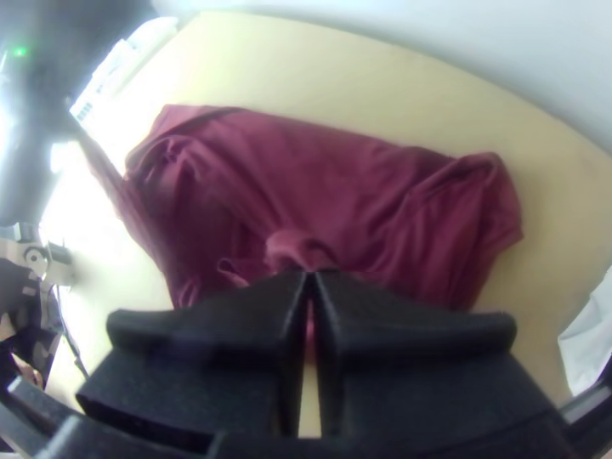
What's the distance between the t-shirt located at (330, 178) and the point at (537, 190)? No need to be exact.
Approximately 25 cm

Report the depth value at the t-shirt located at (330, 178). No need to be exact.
Approximately 32 cm

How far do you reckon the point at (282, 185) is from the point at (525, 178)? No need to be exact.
Approximately 29 cm

